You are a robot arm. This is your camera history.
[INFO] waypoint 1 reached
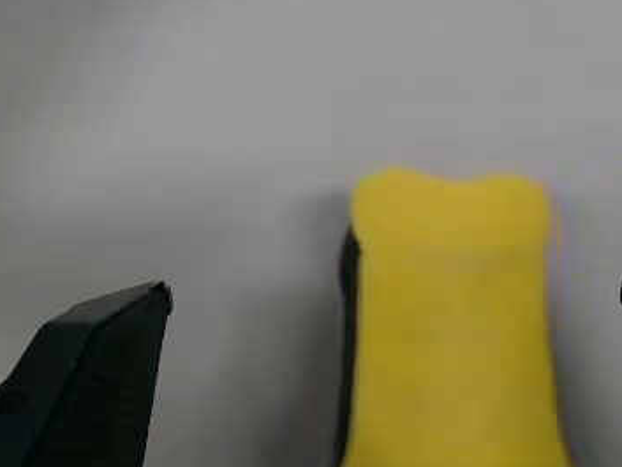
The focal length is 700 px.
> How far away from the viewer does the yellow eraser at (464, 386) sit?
11.2 centimetres
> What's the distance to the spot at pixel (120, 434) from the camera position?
8.3 centimetres
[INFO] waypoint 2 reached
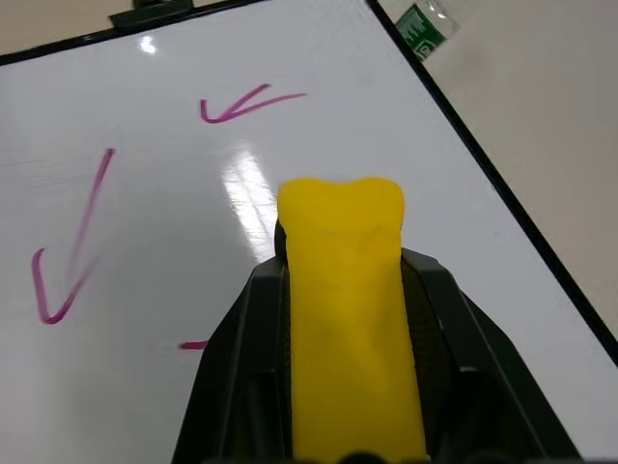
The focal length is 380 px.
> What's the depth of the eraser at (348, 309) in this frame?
8.1 centimetres
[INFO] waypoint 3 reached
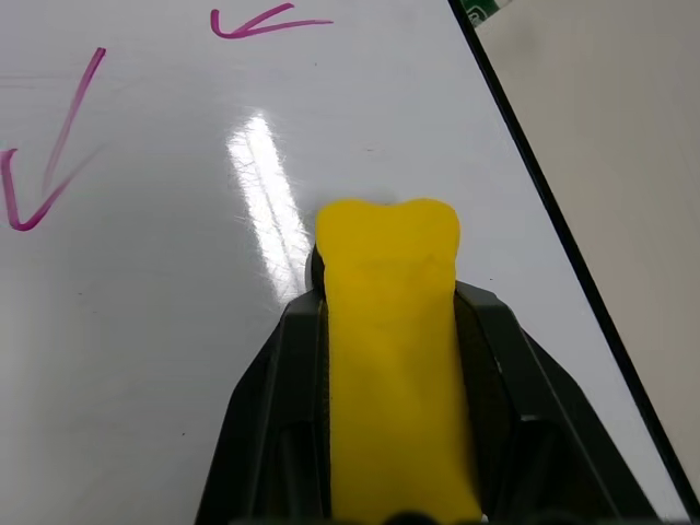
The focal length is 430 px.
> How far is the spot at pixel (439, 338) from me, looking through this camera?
8.5 centimetres
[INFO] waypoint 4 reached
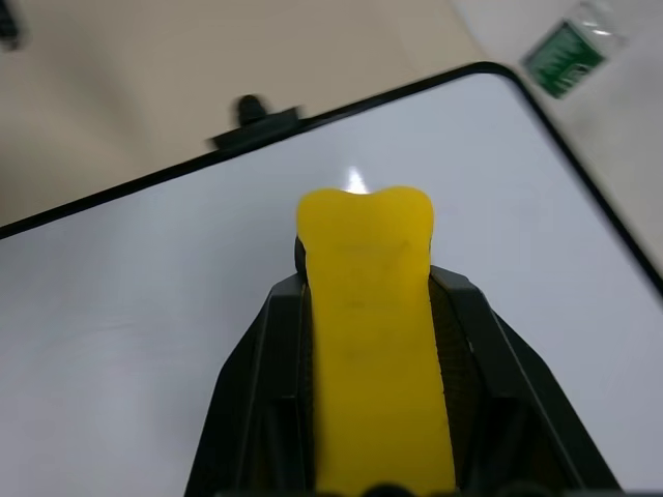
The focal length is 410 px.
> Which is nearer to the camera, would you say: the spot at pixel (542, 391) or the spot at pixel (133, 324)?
the spot at pixel (542, 391)
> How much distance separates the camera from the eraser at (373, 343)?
8.2 centimetres
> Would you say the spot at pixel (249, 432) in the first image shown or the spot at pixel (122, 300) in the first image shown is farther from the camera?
the spot at pixel (249, 432) in the first image shown
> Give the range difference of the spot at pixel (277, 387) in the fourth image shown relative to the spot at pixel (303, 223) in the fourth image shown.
-3.4 centimetres
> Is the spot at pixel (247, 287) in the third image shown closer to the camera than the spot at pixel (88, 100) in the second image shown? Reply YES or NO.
YES
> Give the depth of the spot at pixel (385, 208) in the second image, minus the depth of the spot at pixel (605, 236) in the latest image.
-2.2 centimetres
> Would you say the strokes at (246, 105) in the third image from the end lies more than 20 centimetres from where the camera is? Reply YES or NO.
NO
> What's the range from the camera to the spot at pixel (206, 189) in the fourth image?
13.3 centimetres
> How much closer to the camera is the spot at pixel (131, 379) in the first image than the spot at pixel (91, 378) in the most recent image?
3.0 centimetres
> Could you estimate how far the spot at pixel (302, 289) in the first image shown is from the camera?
13.6 centimetres
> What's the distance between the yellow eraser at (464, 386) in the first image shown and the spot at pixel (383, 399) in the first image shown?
1.3 centimetres
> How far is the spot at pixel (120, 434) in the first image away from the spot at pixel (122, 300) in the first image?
1.6 centimetres
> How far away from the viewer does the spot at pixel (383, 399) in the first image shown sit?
11.1 centimetres
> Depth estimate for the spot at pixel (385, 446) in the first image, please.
10.7 centimetres
